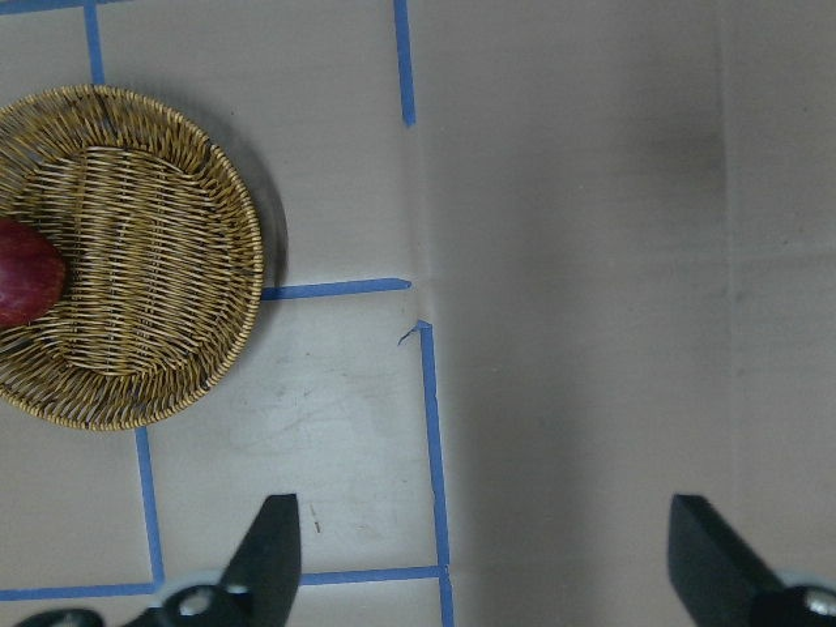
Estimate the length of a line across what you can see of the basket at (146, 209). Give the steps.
Real size ≈ 24.2 cm
Edges: (131, 92), (131, 427)
Apparent size = 427 - 92 = 335 px
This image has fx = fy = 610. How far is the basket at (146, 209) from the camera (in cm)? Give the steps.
Depth = focal length · real size / apparent size = 610 · 24.2 / 335 = 44.1 cm
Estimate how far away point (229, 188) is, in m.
0.44
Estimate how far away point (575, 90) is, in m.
0.45
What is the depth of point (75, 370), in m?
0.48
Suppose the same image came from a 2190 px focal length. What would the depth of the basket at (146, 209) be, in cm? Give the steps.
Depth = focal length · real size / apparent size = 2190 · 24.2 / 335 = 158.2 cm
